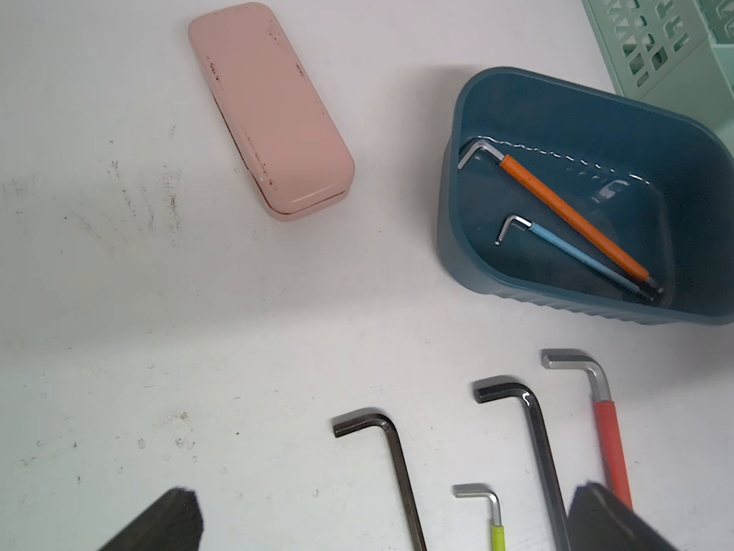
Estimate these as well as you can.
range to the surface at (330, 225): 12.2 inches.
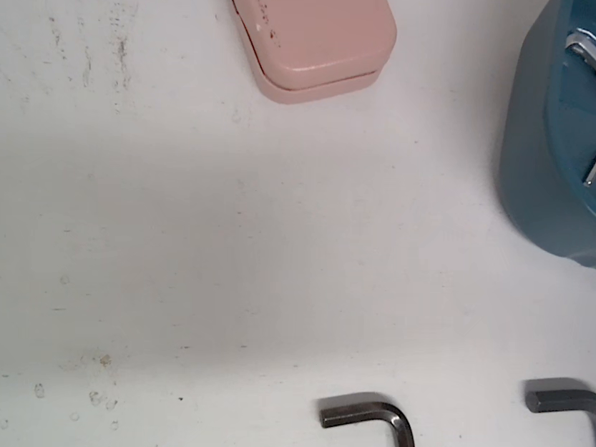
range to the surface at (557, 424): 8.9 inches.
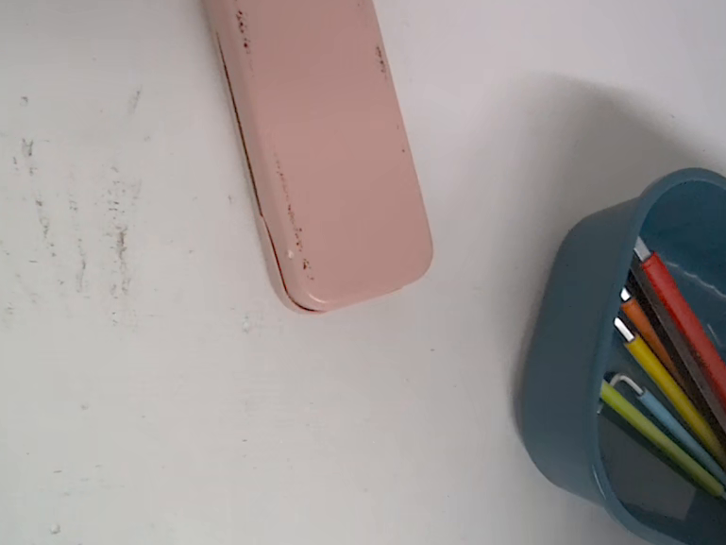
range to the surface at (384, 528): 11.8 inches.
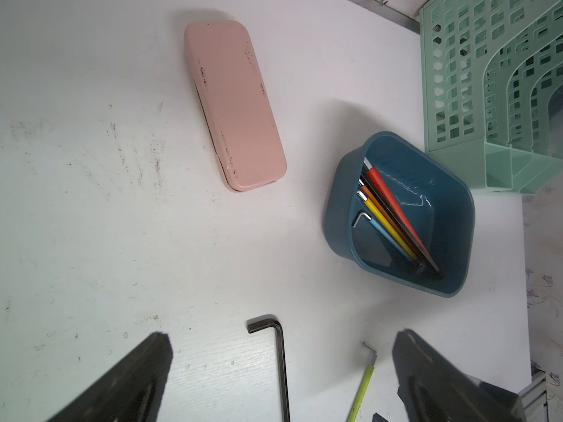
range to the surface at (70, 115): 8.3 inches.
